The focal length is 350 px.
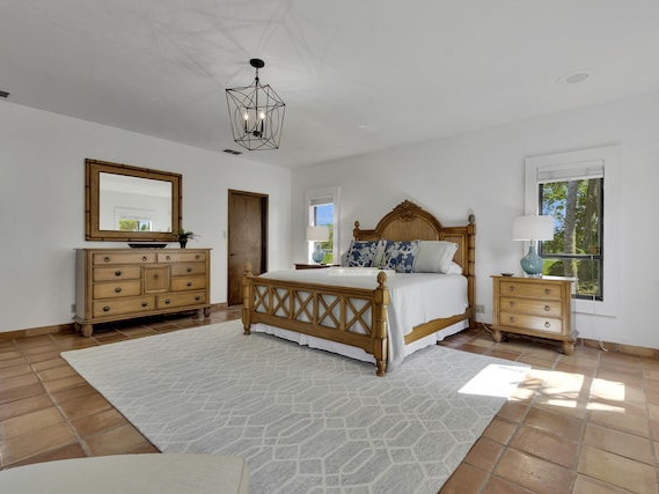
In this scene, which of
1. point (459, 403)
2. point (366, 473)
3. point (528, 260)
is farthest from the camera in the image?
point (528, 260)

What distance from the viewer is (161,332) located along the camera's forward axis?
14.2ft

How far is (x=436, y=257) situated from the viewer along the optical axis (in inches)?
165

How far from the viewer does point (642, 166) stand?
10.9ft

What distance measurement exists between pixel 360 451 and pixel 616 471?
4.06 feet

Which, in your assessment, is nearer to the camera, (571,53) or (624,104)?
(571,53)

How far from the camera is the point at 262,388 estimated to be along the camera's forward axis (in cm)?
263

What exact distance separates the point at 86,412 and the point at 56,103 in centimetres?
344

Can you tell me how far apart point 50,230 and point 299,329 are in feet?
10.6

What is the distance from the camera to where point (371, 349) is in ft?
9.80

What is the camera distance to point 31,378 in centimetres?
290

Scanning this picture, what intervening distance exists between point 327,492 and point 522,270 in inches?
132

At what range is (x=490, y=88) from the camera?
129 inches

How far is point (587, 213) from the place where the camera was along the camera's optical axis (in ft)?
12.1

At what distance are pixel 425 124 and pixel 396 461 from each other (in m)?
3.76

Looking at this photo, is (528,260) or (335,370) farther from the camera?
(528,260)

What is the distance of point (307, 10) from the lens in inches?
89.5

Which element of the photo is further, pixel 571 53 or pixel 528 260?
pixel 528 260

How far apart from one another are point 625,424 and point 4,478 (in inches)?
113

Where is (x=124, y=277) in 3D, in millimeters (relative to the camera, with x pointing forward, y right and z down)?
(4410, -2503, 369)

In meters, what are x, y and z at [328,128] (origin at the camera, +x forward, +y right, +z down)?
(4.56, -0.01, -1.54)

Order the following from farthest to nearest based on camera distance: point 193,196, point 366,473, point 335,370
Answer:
point 193,196 > point 335,370 > point 366,473

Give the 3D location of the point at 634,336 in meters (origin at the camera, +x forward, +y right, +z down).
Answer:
(3.35, 3.04, 0.89)
